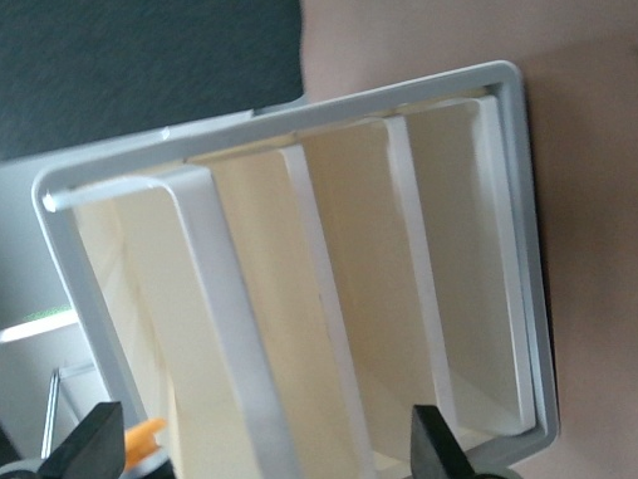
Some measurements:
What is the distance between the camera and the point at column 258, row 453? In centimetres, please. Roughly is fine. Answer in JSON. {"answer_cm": 22}
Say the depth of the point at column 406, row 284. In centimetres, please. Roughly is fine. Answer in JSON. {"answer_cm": 34}
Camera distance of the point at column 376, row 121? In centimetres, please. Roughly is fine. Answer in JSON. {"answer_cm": 30}
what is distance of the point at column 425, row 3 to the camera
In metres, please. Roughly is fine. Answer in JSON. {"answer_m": 0.40}
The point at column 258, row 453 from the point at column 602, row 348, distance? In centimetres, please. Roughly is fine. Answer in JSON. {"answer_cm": 23}
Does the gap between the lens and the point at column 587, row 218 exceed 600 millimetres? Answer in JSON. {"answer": false}
